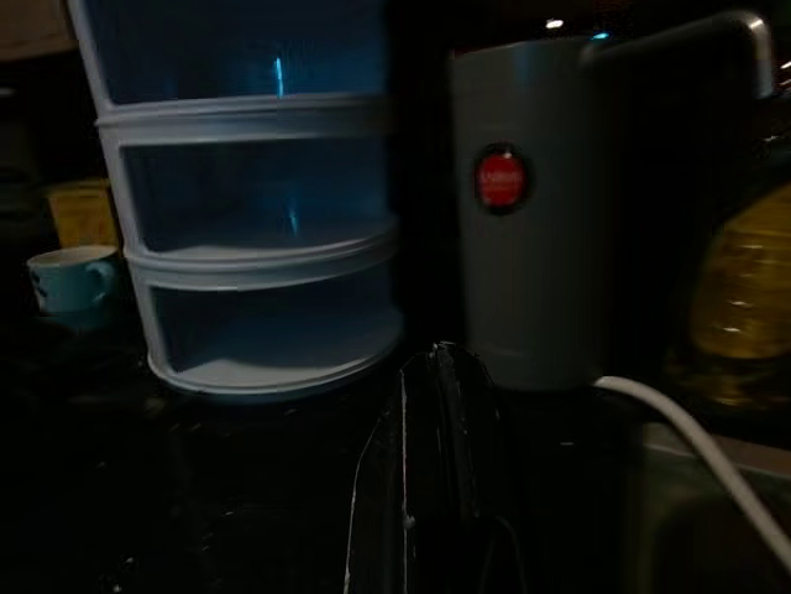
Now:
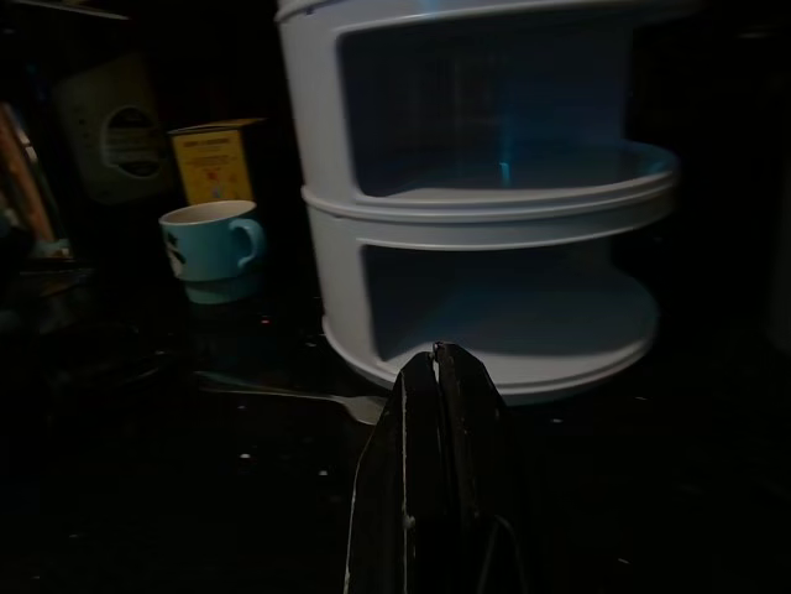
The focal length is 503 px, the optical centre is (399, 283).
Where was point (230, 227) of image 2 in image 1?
[87, 268]
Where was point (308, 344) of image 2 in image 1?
[138, 363]
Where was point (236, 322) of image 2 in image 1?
[85, 346]
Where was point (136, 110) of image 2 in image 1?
[16, 168]
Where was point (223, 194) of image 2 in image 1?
[91, 240]
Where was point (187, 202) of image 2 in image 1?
[59, 245]
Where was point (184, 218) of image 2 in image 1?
[49, 260]
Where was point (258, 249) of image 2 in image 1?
[111, 287]
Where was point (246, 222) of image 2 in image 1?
[101, 265]
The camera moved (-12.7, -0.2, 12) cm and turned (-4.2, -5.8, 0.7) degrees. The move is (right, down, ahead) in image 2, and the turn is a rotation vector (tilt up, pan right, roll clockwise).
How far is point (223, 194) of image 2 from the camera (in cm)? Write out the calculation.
In image 1: (91, 240)
Lens distortion: small
Without the rotation = (91, 240) rotated by (4.2, 5.8, -0.7) degrees = (154, 209)
Disparity in x = 154 − 223 = -69 px
Pixels from centre = 154 − 399 = -245 px
Depth = (focal length × move right − pixels from centre × move ahead) ÷ disparity = (503 × (-12.7) − (-245) × 12) ÷ (-69) = (-6388.1 − (-2940)) ÷ (-69) = -3448.1 ÷ (-69) = 50.0 cm
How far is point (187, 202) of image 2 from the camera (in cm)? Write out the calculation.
In image 1: (59, 245)
Lens distortion: small
Without the rotation = (59, 245) rotated by (4.2, 5.8, -0.7) degrees = (126, 215)
Disparity in x = 126 − 187 = -61 px
Pixels from centre = 126 − 399 = -273 px
Depth = (focal length × move right − pixels from centre × move ahead) ÷ disparity = (503 × (-12.7) − (-273) × 12) ÷ (-61) = (-6388.1 − (-3276)) ÷ (-61) = -3112.1 ÷ (-61) = 51.0 cm
